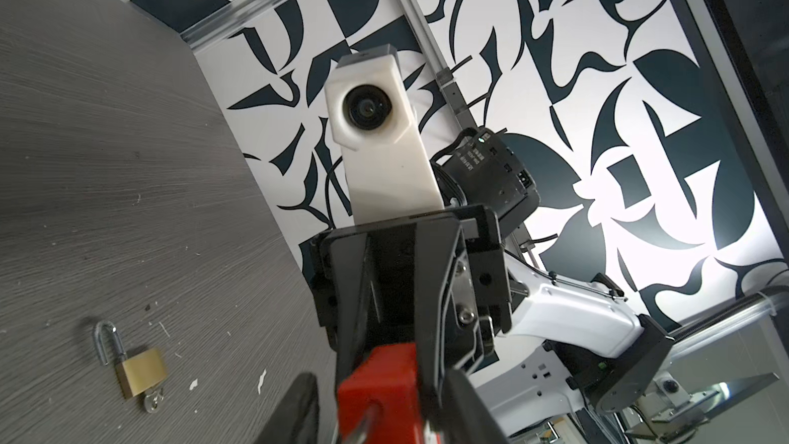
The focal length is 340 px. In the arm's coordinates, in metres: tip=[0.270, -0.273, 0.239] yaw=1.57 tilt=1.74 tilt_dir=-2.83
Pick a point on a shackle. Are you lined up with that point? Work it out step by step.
Shackle: at (353, 437)
Spot straight below the gripper: (374, 394)
Offset right in the picture ≈ -0.002 m
Offset up in the picture ≈ -0.013 m
Picture right, in the arm's axes = (cos(yaw), sin(yaw)) = (cos(1.57), sin(1.57)) = (0.001, 1.000)
Picture up, in the arm's axes = (-sin(yaw), cos(yaw)) = (-1.000, 0.001)
Move = offset right * picture right + offset up * picture up = -0.002 * (0.001, 1.000) + (-0.013) * (-1.000, 0.001) = (0.013, -0.002) m
Target = tip + move = (0.270, -0.273) + (0.013, -0.002) = (0.283, -0.275) m
Distance to move = sqrt(0.013^2 + (-0.002)^2) = 0.013 m
Lined up (within 0.02 m)? 0.013 < 0.02, so yes
